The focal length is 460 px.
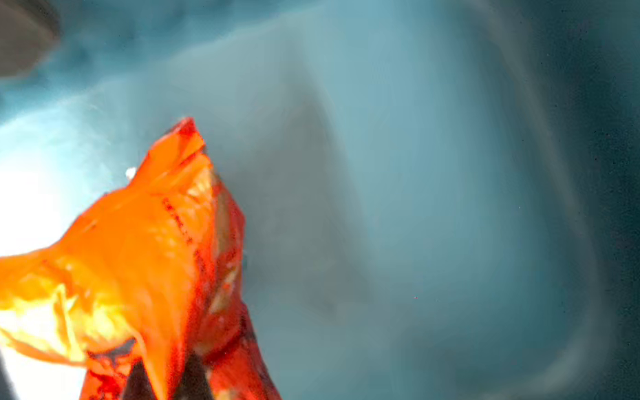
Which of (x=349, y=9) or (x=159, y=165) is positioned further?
(x=349, y=9)

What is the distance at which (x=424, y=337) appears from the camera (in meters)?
0.169

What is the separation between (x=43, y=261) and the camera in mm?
75

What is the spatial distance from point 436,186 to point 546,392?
6.4 centimetres

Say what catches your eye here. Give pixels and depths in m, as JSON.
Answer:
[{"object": "storage box", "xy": [460, 175], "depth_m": 0.168}, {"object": "red tea bag", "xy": [139, 281], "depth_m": 0.077}]

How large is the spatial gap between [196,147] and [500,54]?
11.3cm

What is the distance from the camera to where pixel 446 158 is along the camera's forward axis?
0.548 ft

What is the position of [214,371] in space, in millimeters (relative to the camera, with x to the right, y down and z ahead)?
(-21, 31, 95)

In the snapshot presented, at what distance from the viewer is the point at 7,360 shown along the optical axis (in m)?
0.135

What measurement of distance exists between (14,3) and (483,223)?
0.489 ft

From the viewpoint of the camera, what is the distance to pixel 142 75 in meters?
0.141

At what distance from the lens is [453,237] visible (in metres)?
0.169

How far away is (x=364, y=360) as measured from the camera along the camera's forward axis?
0.166m

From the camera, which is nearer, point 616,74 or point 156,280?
point 156,280

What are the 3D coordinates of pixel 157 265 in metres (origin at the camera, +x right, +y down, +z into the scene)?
(-0.028, 0.011, 0.080)

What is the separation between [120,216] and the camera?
0.083 meters

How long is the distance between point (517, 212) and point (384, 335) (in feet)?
0.179

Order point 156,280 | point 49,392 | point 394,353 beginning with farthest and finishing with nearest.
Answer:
point 394,353 → point 49,392 → point 156,280
